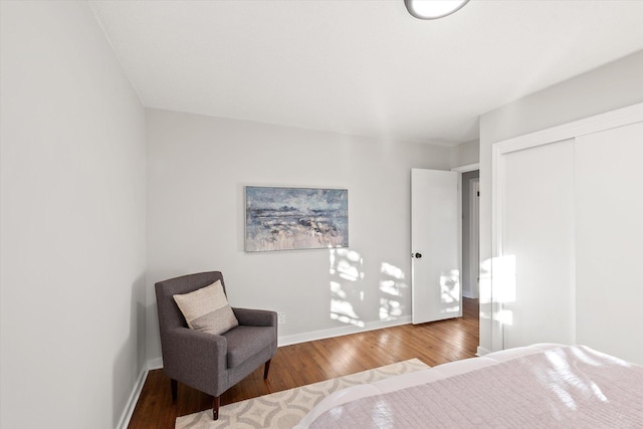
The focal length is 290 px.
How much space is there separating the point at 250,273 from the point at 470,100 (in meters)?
2.76

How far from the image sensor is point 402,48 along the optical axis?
185 centimetres

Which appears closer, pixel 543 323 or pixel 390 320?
pixel 543 323

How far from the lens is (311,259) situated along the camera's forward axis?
3404 millimetres

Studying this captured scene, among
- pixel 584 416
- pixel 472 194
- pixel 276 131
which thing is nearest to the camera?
pixel 584 416

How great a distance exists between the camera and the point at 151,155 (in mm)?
2760

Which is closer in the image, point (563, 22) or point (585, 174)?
point (563, 22)

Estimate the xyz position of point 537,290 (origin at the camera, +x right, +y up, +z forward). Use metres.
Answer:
(1.91, -0.68, 2.57)

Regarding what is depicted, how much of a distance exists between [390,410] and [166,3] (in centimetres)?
212

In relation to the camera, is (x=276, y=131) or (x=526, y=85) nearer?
(x=526, y=85)

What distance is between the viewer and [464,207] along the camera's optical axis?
17.4 ft

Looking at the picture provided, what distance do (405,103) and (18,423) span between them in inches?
120

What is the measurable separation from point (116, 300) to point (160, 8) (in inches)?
67.9

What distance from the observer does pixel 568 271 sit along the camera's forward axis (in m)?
2.35

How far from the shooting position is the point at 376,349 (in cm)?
314

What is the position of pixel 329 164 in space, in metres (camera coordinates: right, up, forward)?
(0.09, 0.61, 3.53)

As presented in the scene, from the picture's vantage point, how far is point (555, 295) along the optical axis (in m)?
2.44

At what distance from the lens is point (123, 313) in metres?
2.03

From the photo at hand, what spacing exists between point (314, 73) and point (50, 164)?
1.69 m

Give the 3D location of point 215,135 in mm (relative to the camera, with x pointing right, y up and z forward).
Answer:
(-1098, 822, 3004)

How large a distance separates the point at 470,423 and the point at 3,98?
1790 millimetres

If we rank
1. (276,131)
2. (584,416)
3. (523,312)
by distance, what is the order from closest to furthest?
(584,416) < (523,312) < (276,131)

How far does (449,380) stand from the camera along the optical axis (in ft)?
4.29
